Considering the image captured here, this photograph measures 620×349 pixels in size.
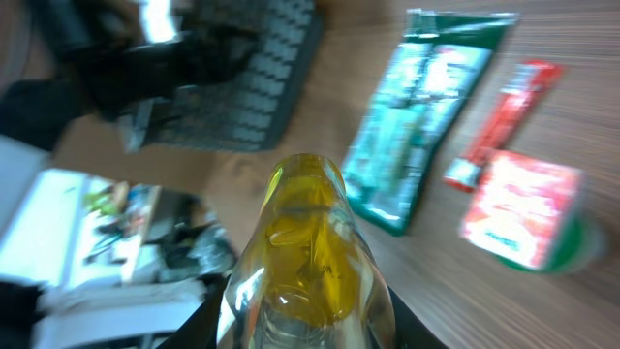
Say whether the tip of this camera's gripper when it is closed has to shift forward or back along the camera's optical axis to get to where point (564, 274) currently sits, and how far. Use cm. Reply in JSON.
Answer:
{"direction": "forward", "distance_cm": 18.4}

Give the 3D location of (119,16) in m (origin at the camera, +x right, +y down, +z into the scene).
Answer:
(-0.206, -0.172, 0.342)

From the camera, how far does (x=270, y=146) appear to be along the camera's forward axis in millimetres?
695

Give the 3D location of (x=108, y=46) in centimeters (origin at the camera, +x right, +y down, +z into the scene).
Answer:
(-21.0, -13.4, 32.8)

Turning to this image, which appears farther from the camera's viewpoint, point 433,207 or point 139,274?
point 139,274

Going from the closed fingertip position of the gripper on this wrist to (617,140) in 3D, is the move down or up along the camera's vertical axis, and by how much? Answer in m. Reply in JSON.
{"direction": "up", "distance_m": 0.064}

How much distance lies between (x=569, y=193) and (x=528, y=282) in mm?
140

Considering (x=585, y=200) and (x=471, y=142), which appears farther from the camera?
(x=471, y=142)

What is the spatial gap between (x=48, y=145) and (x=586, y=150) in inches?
20.35

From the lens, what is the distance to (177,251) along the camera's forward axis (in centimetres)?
243.9

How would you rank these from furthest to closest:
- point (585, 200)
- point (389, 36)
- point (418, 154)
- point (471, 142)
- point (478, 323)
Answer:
point (389, 36) → point (418, 154) → point (471, 142) → point (478, 323) → point (585, 200)

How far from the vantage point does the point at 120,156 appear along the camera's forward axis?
0.85 m

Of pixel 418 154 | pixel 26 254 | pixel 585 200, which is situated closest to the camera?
pixel 585 200

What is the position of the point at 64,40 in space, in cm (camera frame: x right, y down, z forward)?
(-23.9, -13.2, 30.7)

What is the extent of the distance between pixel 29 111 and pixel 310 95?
1.462 ft

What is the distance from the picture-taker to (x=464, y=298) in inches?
13.42

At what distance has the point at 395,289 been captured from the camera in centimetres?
40.9

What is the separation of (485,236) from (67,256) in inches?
115.04

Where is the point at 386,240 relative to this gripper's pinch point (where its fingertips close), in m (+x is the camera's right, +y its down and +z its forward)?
(0.110, 0.058, 0.339)

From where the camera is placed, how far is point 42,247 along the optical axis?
2.26 metres

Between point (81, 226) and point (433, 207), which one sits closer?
point (433, 207)

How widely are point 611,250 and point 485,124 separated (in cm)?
16.1

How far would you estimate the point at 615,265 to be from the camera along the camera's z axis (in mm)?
256

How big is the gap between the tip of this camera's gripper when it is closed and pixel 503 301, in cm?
30.8

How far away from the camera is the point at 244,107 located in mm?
612

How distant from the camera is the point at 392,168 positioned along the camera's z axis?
1.338ft

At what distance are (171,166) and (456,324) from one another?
0.84m
